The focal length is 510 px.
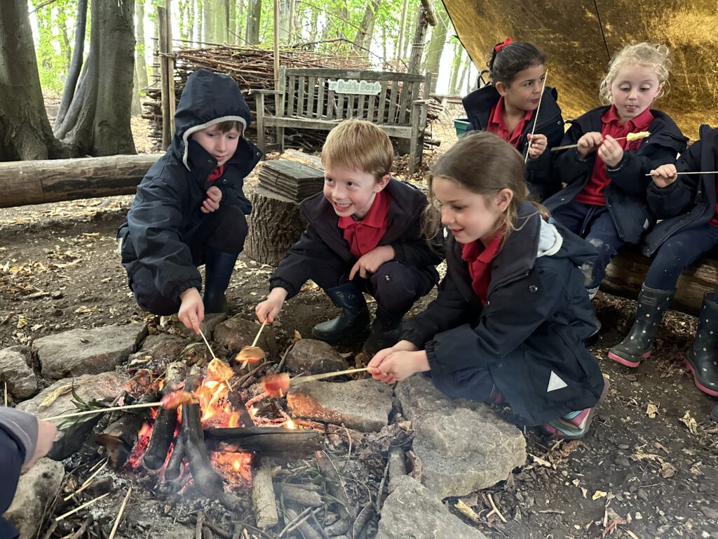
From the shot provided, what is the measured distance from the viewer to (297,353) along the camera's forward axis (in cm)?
254

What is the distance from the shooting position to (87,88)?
255 inches

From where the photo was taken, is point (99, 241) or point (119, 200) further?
point (119, 200)

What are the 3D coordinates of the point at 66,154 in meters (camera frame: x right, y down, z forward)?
(-3.49, -1.37, 6.12)

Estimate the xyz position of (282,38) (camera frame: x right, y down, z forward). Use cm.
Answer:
(-211, -633, 1410)

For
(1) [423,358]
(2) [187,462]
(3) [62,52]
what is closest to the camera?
(2) [187,462]

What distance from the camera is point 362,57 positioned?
11461 millimetres

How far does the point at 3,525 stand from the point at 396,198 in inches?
81.4

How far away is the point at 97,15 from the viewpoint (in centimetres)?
634

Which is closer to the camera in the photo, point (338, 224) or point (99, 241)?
point (338, 224)

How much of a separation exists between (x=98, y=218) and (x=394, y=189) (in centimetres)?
364

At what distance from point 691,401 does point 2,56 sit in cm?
669

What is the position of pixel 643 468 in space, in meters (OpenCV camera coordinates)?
(1.23, 0.86, 2.22)

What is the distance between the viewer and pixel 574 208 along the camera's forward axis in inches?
130

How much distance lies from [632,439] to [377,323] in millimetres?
1363

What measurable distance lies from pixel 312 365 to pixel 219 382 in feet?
1.59

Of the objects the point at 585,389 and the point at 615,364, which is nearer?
the point at 585,389

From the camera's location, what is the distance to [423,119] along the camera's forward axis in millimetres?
8867

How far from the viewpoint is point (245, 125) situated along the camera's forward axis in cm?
282

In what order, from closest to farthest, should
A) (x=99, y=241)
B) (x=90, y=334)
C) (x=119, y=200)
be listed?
(x=90, y=334), (x=99, y=241), (x=119, y=200)

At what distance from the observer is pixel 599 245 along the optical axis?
2.98 meters

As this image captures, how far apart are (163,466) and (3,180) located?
152 inches

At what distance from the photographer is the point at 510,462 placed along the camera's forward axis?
6.57 feet
